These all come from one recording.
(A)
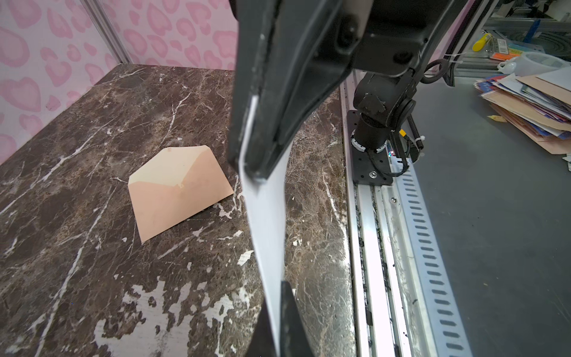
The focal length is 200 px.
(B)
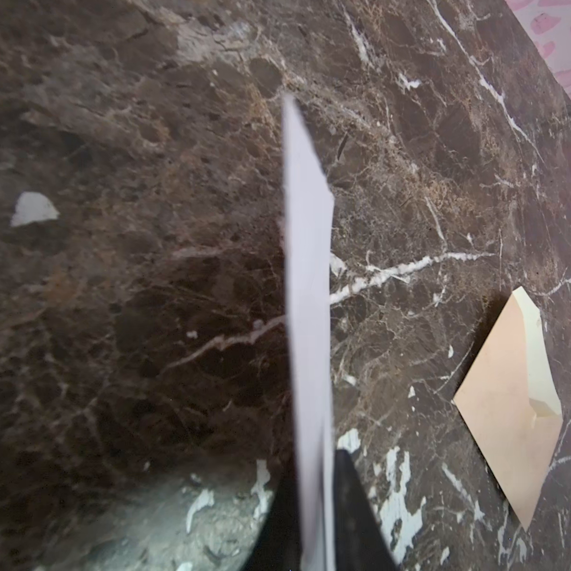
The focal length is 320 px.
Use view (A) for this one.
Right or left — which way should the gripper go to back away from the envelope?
Right
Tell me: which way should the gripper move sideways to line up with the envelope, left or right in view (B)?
Right
